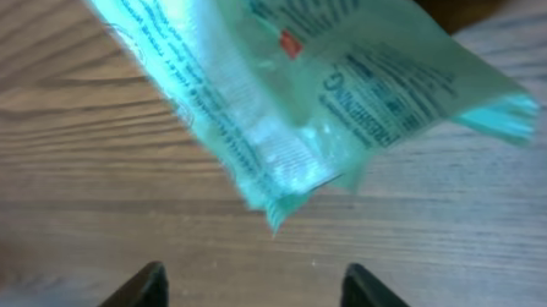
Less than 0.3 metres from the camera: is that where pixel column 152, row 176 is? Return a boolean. true
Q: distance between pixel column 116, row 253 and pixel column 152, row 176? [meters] roughly 0.099 metres
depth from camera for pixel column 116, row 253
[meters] roughly 0.252 metres
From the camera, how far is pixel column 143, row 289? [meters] roughly 0.077 metres
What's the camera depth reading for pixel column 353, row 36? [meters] roughly 0.081 metres
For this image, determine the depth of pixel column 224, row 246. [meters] roughly 0.205 metres
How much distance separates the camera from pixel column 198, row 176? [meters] roughly 0.172 metres
